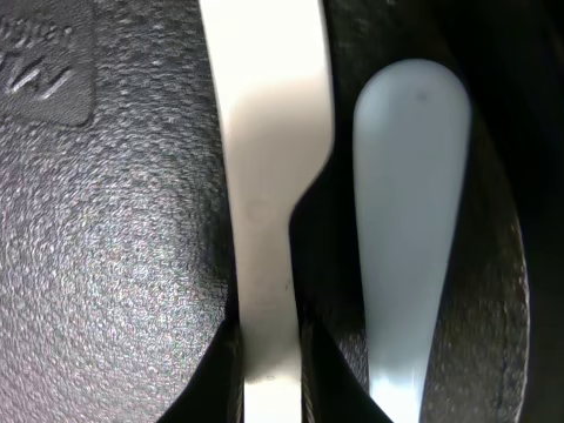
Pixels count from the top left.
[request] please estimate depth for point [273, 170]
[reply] roughly 79 mm
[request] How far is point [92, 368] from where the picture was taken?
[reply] roughly 99 mm
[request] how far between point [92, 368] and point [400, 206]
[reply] roughly 88 mm
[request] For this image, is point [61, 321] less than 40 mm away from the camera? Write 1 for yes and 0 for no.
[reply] 0
